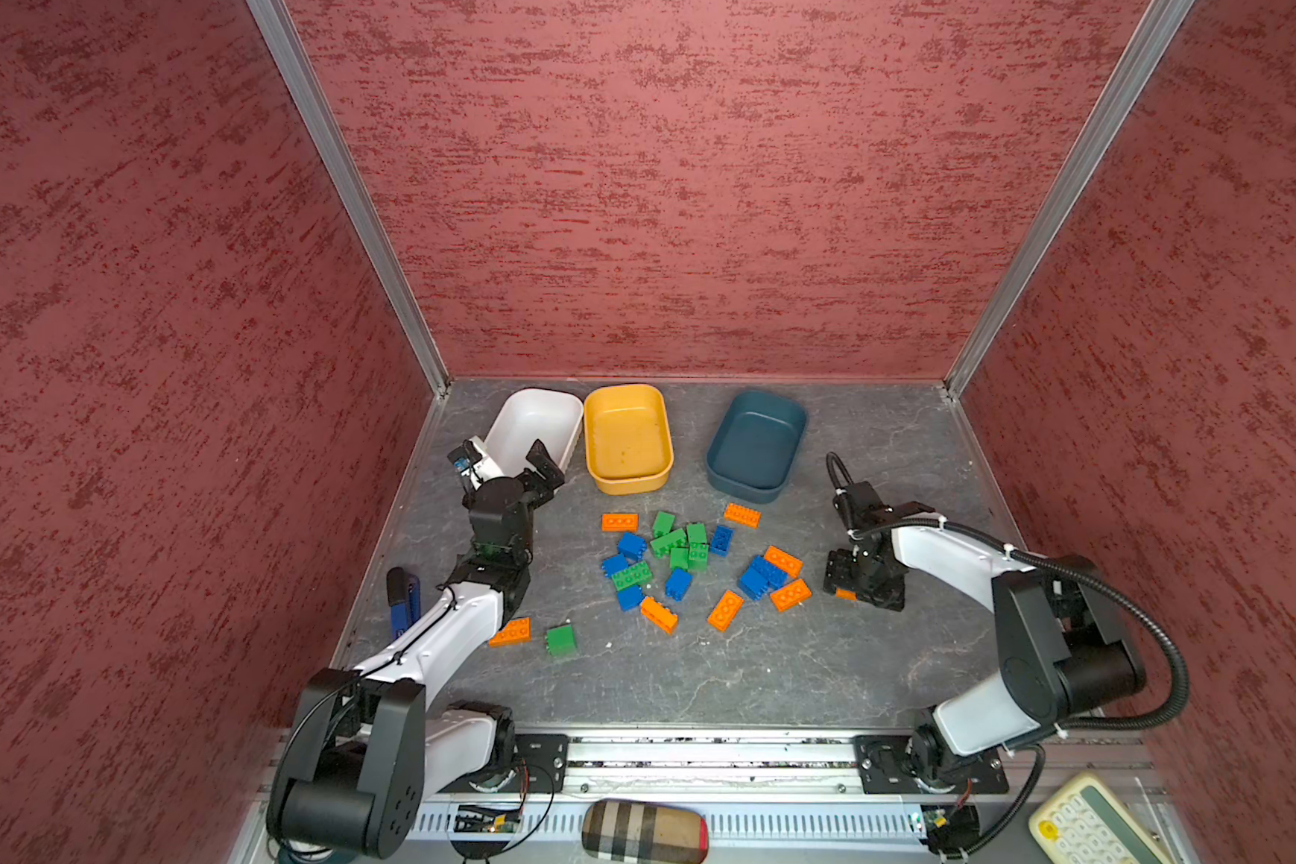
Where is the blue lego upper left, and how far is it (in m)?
(630, 545), 0.959 m
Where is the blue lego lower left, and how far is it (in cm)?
(627, 600), 90.9 cm
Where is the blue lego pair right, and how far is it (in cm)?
(760, 577), 91.3 cm
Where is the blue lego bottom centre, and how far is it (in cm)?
(677, 583), 93.1 cm
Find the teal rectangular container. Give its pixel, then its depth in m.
(751, 450), 1.135 m
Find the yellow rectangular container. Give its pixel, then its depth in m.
(627, 450), 1.106 m
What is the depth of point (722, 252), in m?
1.011
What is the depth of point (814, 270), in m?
1.047
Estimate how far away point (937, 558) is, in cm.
60.3
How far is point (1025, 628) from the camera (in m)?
0.466
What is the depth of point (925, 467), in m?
1.094
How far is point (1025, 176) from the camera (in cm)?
91.7
